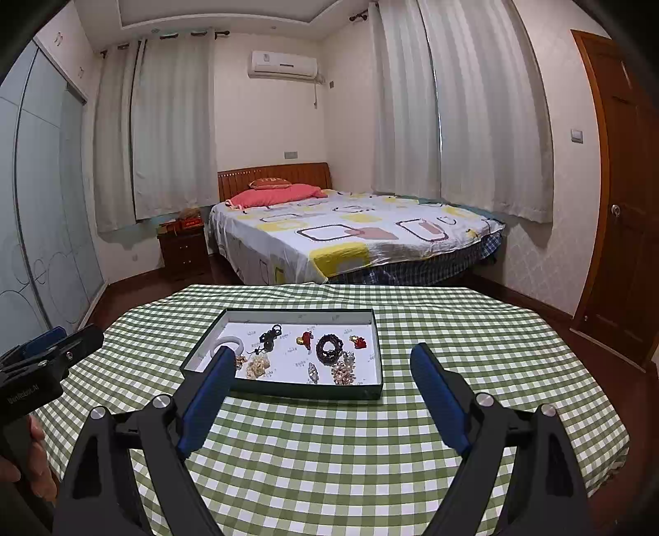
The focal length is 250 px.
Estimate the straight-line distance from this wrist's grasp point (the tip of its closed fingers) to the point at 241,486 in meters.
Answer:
0.238

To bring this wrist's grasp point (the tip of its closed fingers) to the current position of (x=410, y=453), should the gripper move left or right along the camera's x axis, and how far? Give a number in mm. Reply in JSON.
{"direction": "right", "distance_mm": 110}

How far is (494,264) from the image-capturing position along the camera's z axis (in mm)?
1498

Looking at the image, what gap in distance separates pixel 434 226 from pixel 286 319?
1001 mm

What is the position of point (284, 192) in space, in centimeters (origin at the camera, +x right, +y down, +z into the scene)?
(-34.9, -85.4, 226.6)

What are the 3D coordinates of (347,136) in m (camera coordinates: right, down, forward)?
(0.288, -1.642, 2.484)

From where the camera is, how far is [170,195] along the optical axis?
6.739ft

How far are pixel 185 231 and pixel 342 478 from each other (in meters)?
2.284

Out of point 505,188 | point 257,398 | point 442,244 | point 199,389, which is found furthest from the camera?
point 505,188

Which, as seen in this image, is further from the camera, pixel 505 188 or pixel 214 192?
pixel 214 192

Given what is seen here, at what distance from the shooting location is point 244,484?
0.216m

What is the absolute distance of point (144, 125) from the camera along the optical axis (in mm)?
1604

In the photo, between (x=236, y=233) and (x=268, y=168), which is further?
(x=268, y=168)

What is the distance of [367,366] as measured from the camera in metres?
0.402

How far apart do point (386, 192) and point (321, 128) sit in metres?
1.348

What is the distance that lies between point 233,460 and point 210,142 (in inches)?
102.33

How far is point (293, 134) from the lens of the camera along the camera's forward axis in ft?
8.543

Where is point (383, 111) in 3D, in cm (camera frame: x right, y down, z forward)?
(55.8, -154.0, 184.9)

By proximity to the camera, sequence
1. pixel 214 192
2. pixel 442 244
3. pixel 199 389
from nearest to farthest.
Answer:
pixel 199 389
pixel 442 244
pixel 214 192

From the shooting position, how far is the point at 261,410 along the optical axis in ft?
1.079

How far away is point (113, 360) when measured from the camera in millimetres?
408

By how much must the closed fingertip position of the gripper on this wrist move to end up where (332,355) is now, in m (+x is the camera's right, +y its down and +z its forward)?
(0.018, 0.089, 0.298)

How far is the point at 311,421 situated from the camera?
1.017 ft

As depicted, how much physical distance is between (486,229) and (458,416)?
1577mm

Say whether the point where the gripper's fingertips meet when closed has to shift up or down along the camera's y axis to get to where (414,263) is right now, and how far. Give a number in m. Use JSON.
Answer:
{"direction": "up", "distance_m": 0.116}

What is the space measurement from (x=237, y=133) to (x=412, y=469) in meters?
2.936

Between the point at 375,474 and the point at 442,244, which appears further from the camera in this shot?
the point at 442,244
